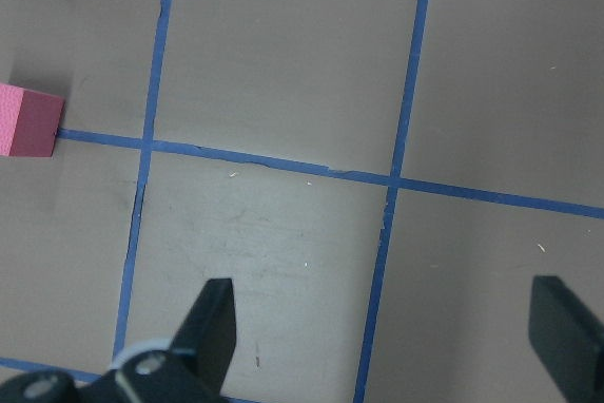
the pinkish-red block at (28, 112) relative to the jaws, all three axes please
left by 295 millimeters / up by 30 millimeters / forward by 276 millimeters
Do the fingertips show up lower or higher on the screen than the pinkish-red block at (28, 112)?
lower
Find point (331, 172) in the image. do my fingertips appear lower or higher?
lower
